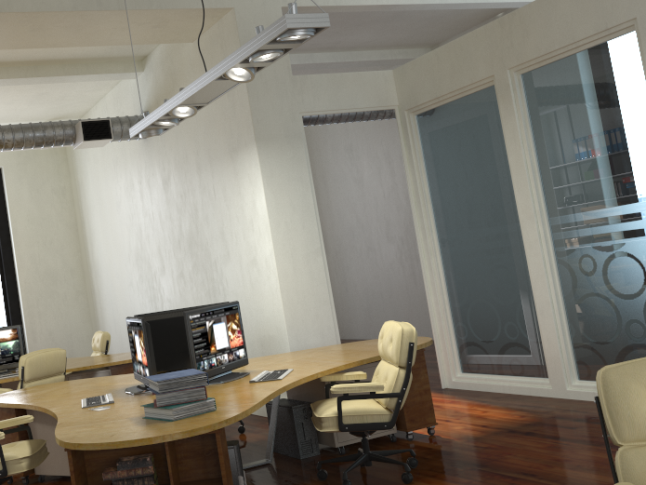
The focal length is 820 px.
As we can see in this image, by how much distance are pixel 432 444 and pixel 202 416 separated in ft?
8.33

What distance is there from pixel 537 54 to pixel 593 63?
508 mm

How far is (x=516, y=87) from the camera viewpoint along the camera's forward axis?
7.80 m

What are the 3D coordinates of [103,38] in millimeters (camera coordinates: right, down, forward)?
(-2259, -2124, 8298)

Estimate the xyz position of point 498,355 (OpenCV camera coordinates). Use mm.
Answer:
(1655, 1086, 8507)

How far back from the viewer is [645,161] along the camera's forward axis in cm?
692

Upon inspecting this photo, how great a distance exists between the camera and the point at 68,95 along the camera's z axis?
1146 centimetres

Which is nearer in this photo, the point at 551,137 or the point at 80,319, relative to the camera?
the point at 551,137

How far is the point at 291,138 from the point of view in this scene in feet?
27.6

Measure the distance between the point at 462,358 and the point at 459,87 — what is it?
276 centimetres

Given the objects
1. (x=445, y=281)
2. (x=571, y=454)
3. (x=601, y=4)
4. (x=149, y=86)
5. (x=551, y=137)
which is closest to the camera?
(x=571, y=454)

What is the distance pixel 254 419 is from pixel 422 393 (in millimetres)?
2350

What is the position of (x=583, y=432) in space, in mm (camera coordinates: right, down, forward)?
(1829, 1364, 6464)

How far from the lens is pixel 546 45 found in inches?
293

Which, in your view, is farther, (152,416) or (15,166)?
(15,166)

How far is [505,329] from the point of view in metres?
8.39

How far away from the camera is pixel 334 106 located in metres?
8.71

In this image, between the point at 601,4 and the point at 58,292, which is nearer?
the point at 601,4

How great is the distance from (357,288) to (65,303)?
5274 millimetres

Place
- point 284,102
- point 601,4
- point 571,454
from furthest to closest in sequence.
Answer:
point 284,102
point 601,4
point 571,454

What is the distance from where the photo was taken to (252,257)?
28.0 feet

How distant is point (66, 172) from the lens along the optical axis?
1401 cm

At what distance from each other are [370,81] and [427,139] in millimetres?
848
